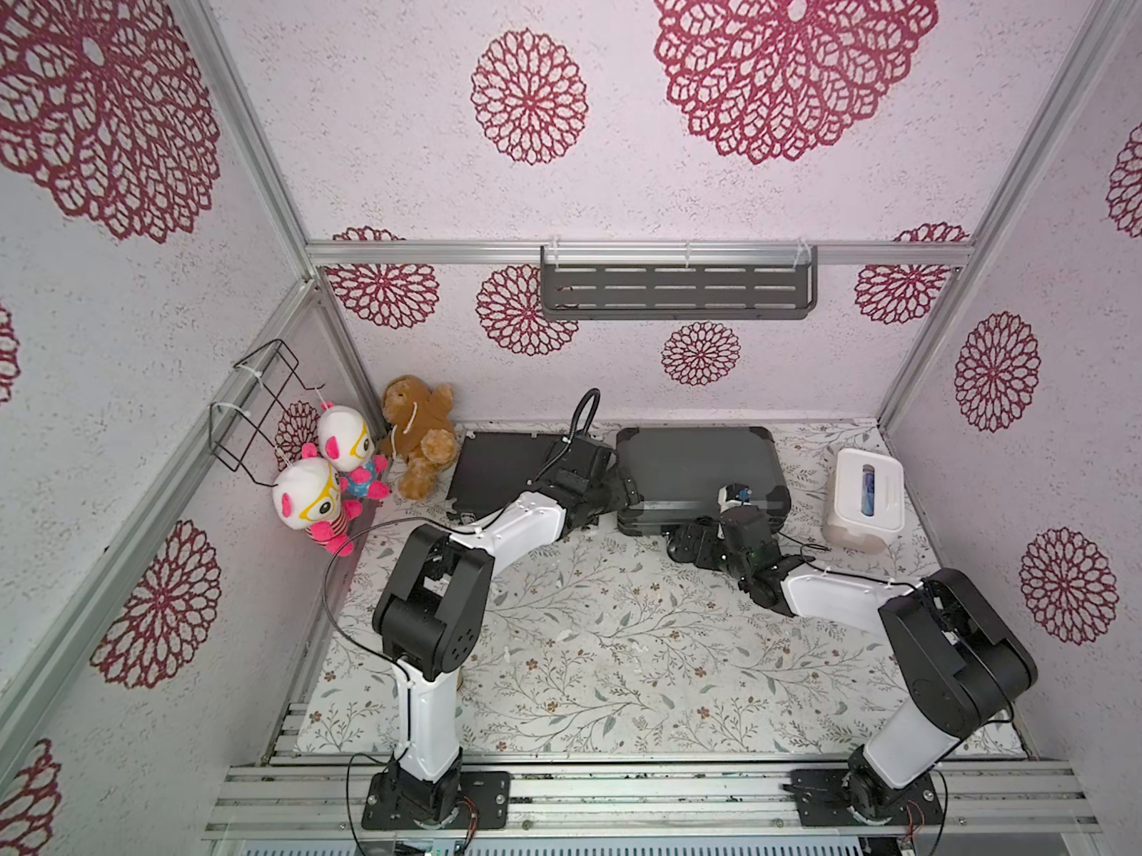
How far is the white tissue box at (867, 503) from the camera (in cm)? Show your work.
Endpoints: (858, 553), (876, 453)
Real span ~ 20.9 cm
Apparent span = sqrt((876 - 858)**2 + (553 - 453)**2) = 102 px
Focal length ~ 530 px
Distance from the camera = focal length * real span / apparent span = 530 * 20.9 / 102 = 108.6 cm
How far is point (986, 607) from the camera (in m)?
0.499
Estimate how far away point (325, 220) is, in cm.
91.4
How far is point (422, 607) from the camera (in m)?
0.529
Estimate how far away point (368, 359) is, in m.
1.140
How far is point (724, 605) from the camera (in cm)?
95.4
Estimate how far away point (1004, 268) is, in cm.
91.4
